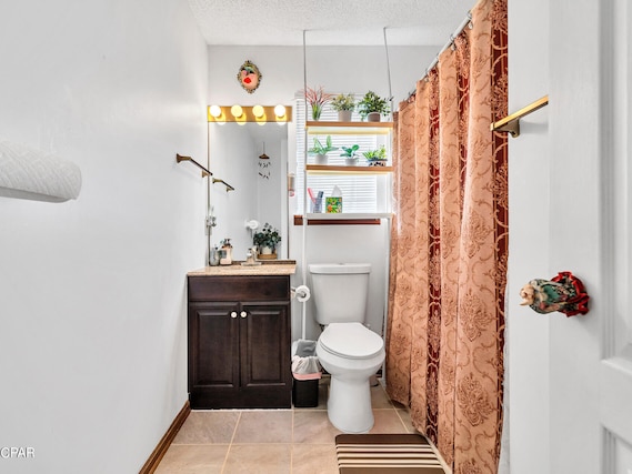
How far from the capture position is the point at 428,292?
1919 mm

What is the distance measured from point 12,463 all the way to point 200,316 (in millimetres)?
1375

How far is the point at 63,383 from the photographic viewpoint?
3.27ft

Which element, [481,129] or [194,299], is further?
[194,299]

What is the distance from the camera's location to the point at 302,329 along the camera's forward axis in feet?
8.44

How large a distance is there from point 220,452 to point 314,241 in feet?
4.95

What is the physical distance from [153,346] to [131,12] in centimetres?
148

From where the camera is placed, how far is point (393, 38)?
265 centimetres

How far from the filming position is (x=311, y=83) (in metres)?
2.73

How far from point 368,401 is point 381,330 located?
2.51 feet

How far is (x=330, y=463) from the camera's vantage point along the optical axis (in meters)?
1.69

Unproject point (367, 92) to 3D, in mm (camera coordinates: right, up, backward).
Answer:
(404, 1144, -2730)

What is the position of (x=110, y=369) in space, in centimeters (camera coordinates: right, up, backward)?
(-74, -48, -123)

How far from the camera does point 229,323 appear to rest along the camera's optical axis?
219 centimetres

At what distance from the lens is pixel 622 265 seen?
47 centimetres

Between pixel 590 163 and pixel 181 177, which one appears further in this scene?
pixel 181 177

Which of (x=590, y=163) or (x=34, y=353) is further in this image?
(x=34, y=353)

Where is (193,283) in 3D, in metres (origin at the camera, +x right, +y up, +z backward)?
(-0.78, -0.30, -2.18)

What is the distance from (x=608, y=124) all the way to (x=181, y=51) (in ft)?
7.25

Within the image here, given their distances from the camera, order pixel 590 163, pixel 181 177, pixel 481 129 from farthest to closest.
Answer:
pixel 181 177
pixel 481 129
pixel 590 163

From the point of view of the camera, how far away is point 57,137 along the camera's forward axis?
97cm

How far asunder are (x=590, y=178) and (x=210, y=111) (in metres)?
2.63

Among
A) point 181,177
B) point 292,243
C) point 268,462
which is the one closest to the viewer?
point 268,462
